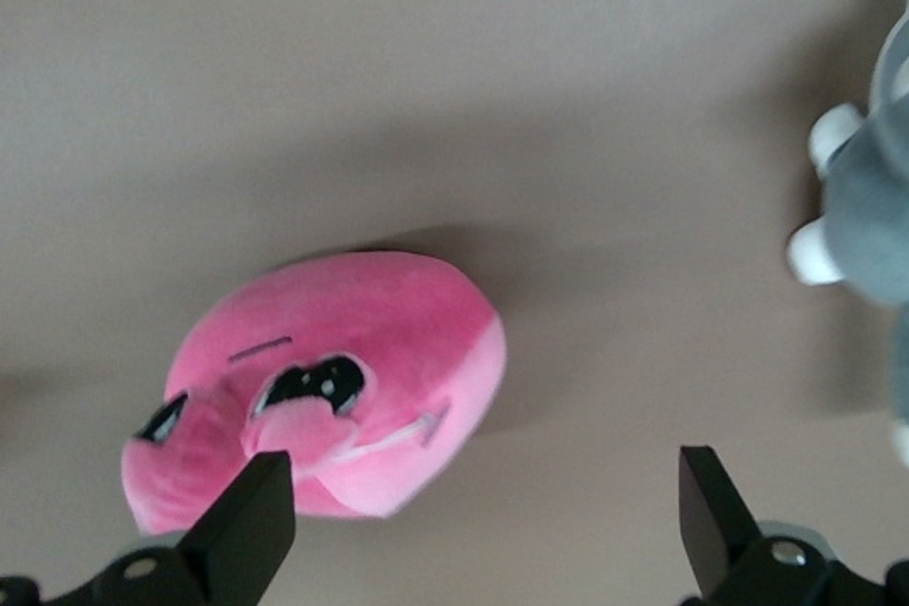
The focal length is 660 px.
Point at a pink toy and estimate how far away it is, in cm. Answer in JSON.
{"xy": [354, 363], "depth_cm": 28.2}
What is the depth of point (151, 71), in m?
0.403
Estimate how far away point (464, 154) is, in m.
0.415
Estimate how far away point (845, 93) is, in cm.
40.3
